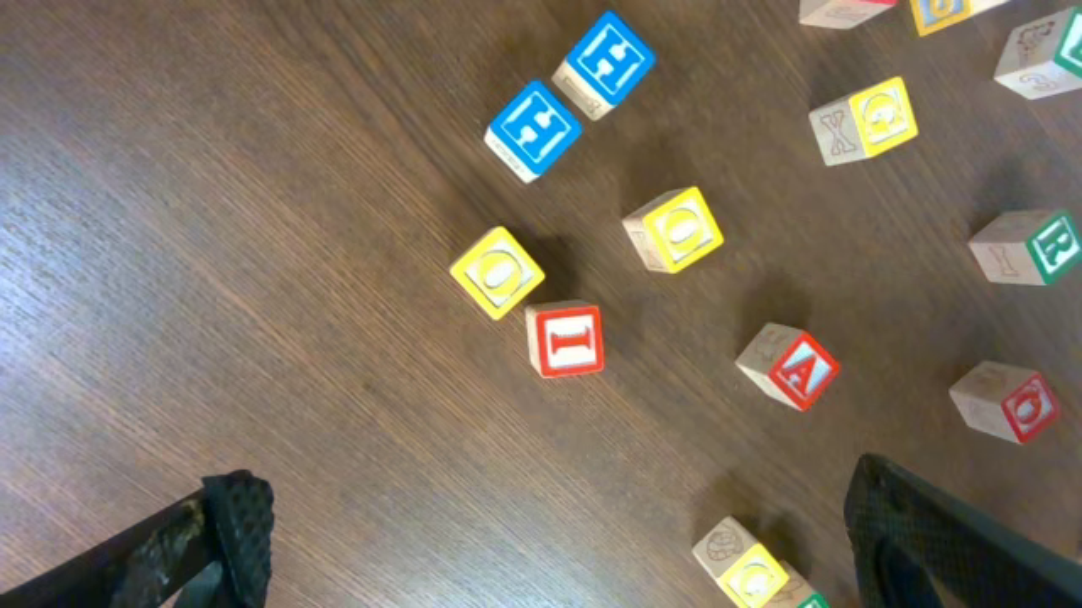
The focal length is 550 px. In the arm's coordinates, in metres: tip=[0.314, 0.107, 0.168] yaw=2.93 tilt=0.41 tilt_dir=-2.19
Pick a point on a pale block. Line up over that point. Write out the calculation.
Pale block: pixel (1001, 396)
Going straight down, the gripper lands at: (477, 343)
Error right in the picture ≈ 0.283 m
Error up in the picture ≈ -0.031 m
Picture right, in the arm's axes = (cos(yaw), sin(yaw)) = (cos(2.93), sin(2.93)) = (-0.978, 0.210)
Picture up, in the arm's axes = (-sin(yaw), cos(yaw)) = (-0.210, -0.978)
Move = error right × picture right + error up × picture up = 0.283 × (-0.978, 0.210) + (-0.031) × (-0.210, -0.978) = (-0.270, 0.090) m
New position = tip + move = (0.314, 0.107) + (-0.270, 0.090) = (0.044, 0.197) m
Length of the move = √((-0.270)² + 0.090²) = 0.285 m
Lined up to begin with (within 0.02 m)? 0.285 ≥ 0.02, so no
